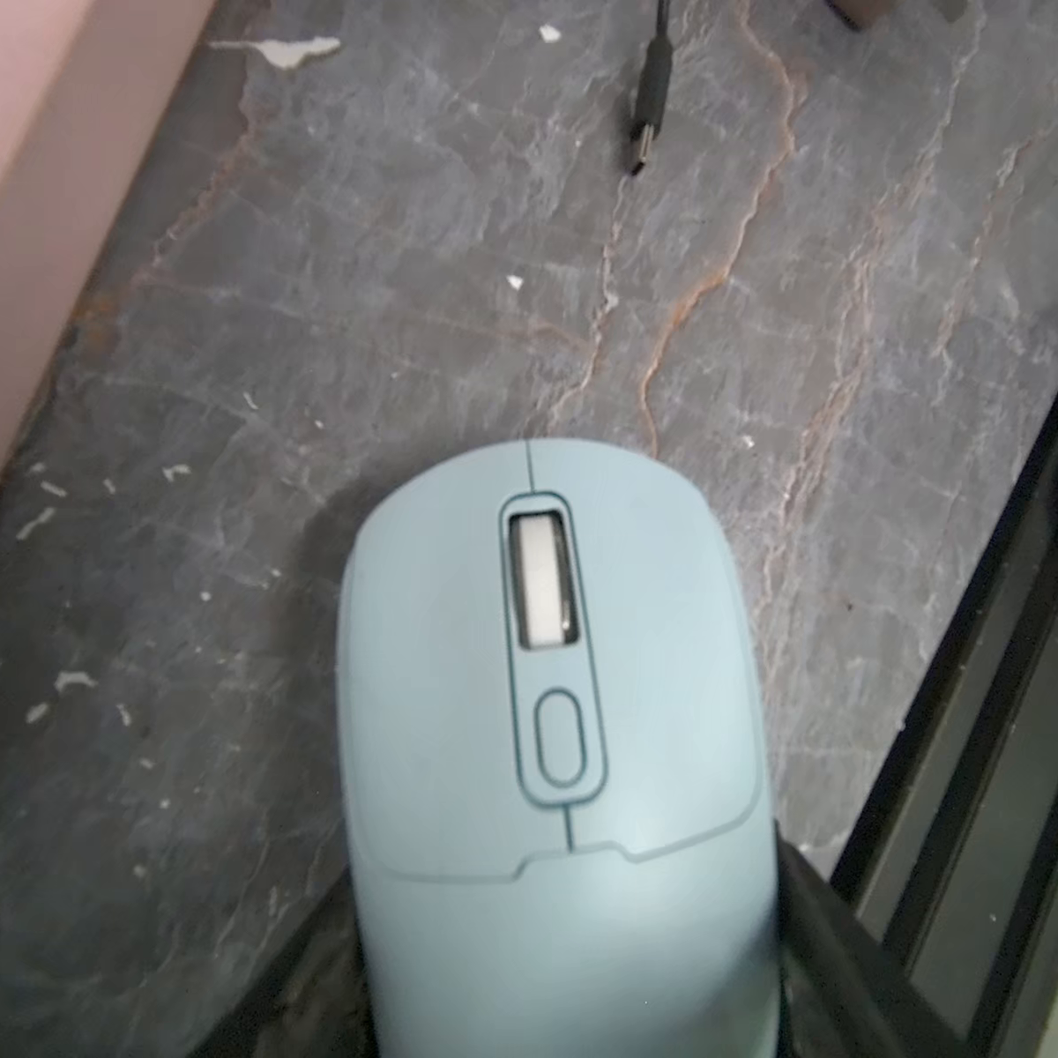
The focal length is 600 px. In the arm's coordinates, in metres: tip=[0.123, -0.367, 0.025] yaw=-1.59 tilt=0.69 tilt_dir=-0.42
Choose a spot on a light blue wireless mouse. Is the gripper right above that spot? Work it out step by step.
Light blue wireless mouse: pixel (548, 731)
Going straight down, the gripper lands at: (545, 831)
Error right in the image ≈ -0.012 m
Error up in the image ≈ 0.025 m
Image right, in the arm's axes = (cos(yaw), sin(yaw)) = (cos(-1.59), sin(-1.59)) = (-0.019, -1.000)
Image up, in the arm's axes = (-sin(yaw), cos(yaw)) = (1.000, -0.019)
Move = error right × image right + error up × image up = -0.012 × (-0.019, -1.000) + 0.025 × (1.000, -0.019) = (0.025, 0.012) m
Target = tip + move = (0.123, -0.367) + (0.025, 0.012) = (0.148, -0.355) m
Distance to move = √(0.025² + 0.012²) = 0.028 m
Lined up (within 0.02 m)? 0.028 ≥ 0.02, so no
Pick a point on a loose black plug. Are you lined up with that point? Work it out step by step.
Loose black plug: pixel (649, 128)
Going straight down, the gripper lands at: (545, 831)
Error right in the image ≈ 0.022 m
Error up in the image ≈ 0.142 m
Image right, in the arm's axes = (cos(yaw), sin(yaw)) = (cos(-1.59), sin(-1.59)) = (-0.019, -1.000)
Image up, in the arm's axes = (-sin(yaw), cos(yaw)) = (1.000, -0.019)
Move = error right × image right + error up × image up = 0.022 × (-0.019, -1.000) + 0.142 × (1.000, -0.019) = (0.142, -0.025) m
Target = tip + move = (0.123, -0.367) + (0.142, -0.025) = (0.265, -0.392) m
Distance to move = √(0.142² + (-0.025)²) = 0.144 m
Lined up (within 0.02 m)? 0.144 ≥ 0.02, so no
